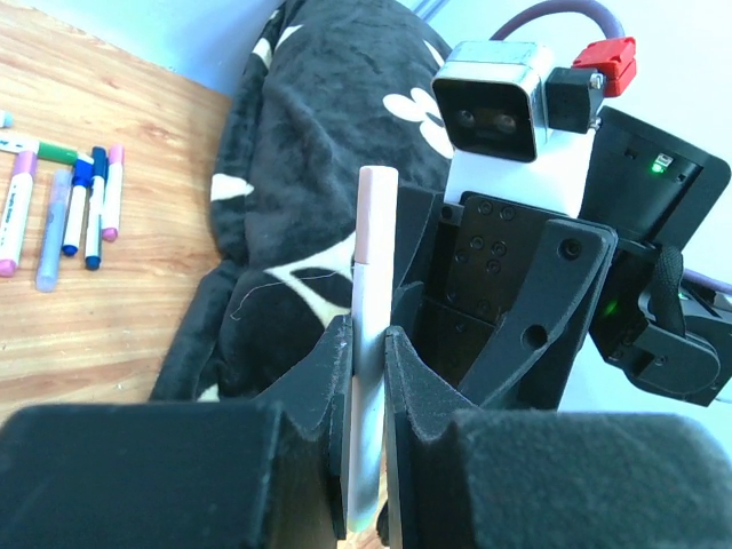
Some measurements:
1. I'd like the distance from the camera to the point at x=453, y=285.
Around 7.6 inches.
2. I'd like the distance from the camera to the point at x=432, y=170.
Around 18.0 inches.
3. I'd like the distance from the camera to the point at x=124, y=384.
Around 12.0 inches.
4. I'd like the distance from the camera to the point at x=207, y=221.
Around 19.0 inches.
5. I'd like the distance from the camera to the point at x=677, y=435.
Around 1.3 inches.
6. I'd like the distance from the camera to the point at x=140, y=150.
Around 18.4 inches.
